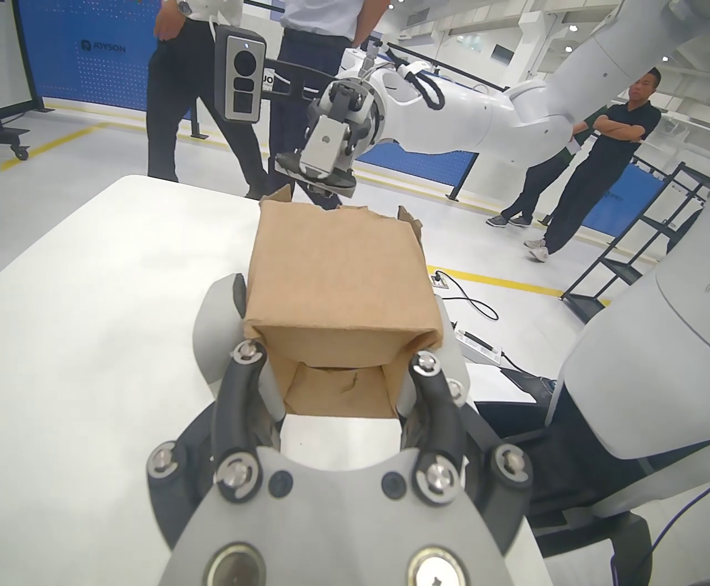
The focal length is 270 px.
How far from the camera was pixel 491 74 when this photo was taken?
417.7 cm

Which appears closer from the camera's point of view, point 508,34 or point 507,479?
point 507,479

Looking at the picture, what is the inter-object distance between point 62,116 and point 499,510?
3.866 meters

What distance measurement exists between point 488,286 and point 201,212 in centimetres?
192.3

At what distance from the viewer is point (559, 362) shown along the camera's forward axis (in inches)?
57.38

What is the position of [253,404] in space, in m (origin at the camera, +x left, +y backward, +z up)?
(0.026, -0.081, -0.033)

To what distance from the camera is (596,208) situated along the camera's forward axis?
3.332m

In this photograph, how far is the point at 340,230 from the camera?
0.124 meters

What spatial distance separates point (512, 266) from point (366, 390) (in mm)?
2572

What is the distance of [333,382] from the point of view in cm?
12.7

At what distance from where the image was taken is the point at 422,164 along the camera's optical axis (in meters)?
2.963

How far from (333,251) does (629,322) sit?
0.397 metres

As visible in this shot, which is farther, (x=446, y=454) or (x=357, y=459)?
(x=357, y=459)

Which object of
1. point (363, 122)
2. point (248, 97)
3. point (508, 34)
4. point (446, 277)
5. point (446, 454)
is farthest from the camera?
point (508, 34)

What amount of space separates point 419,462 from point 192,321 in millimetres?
318

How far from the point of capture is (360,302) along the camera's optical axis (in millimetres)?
102

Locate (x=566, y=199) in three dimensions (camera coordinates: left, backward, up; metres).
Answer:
(-1.836, -2.047, 0.798)

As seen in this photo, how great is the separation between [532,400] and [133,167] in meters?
2.607

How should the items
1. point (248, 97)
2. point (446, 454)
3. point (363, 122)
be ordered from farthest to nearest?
point (248, 97)
point (363, 122)
point (446, 454)

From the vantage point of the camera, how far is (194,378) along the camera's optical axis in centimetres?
26.2

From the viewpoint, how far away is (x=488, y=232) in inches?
105.99

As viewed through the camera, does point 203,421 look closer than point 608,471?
Yes

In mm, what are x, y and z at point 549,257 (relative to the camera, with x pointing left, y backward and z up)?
(-2118, -2590, 412)
